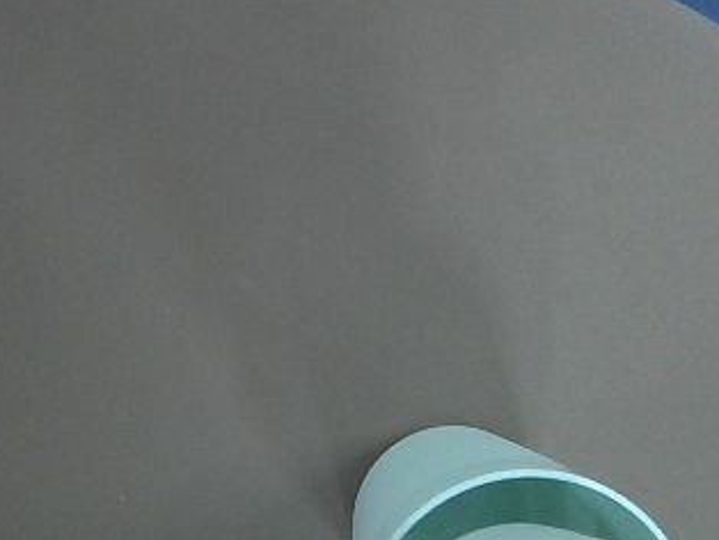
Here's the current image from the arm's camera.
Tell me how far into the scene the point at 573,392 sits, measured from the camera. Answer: Approx. 12.8 inches.
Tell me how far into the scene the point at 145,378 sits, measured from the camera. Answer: Approx. 12.1 inches.
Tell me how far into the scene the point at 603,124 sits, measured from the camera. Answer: Approx. 12.5 inches.
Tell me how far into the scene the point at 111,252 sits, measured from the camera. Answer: Approx. 11.9 inches.
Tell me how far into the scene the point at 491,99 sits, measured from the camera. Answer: Approx. 12.3 inches.
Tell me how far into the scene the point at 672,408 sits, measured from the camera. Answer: Approx. 12.9 inches.
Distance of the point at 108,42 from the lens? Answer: Approx. 11.6 inches.
